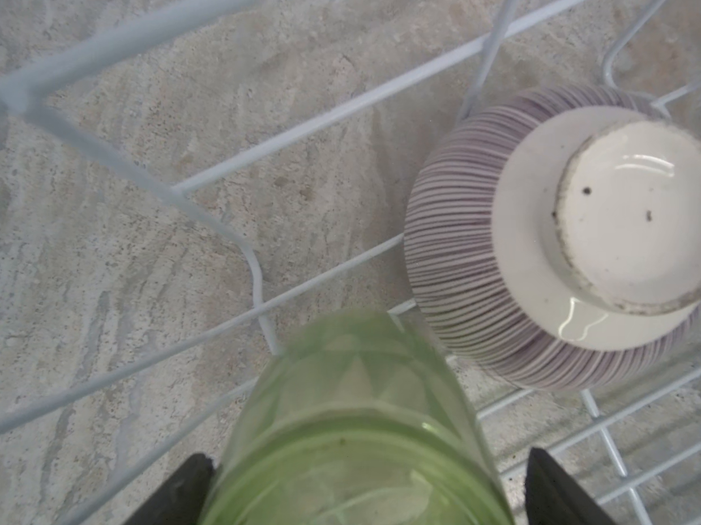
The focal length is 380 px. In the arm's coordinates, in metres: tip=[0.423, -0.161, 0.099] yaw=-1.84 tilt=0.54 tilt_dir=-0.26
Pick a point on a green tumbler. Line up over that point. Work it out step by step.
Green tumbler: pixel (357, 493)
Going straight down, the gripper lands at: (359, 475)
Offset right in the picture ≈ -0.001 m
Offset up in the picture ≈ 0.010 m (measured in the arm's xy plane; from this camera angle, the point appears below the landing spot)
Picture right, in the arm's axes = (cos(yaw), sin(yaw)) = (cos(-1.84), sin(-1.84)) = (-0.266, -0.964)
Picture up, in the arm's axes = (-sin(yaw), cos(yaw)) = (0.964, -0.266)
Move = offset right × picture right + offset up × picture up = -0.001 × (-0.266, -0.964) + 0.010 × (0.964, -0.266) = (0.010, -0.002) m
Goal = tip + move = (0.423, -0.161) + (0.010, -0.002) = (0.433, -0.163) m
Distance to move = √(0.010² + (-0.002)²) = 0.010 m
Lined up before moving (within 0.02 m)? 0.010 < 0.02, so yes
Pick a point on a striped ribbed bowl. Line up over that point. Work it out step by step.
Striped ribbed bowl: pixel (474, 315)
Going straight down, the gripper lands at: (359, 475)
Offset right in the picture ≈ 0.037 m
Offset up in the picture ≈ 0.034 m
Picture right, in the arm's axes = (cos(yaw), sin(yaw)) = (cos(-1.84), sin(-1.84)) = (-0.266, -0.964)
Picture up, in the arm's axes = (-sin(yaw), cos(yaw)) = (0.964, -0.266)
Move = offset right × picture right + offset up × picture up = 0.037 × (-0.266, -0.964) + 0.034 × (0.964, -0.266) = (0.023, -0.045) m
Goal = tip + move = (0.423, -0.161) + (0.023, -0.045) = (0.446, -0.206) m
Distance to move = √(0.023² + (-0.045)²) = 0.051 m
Lined up before moving (within 0.02 m)? 0.051 ≥ 0.02, so no
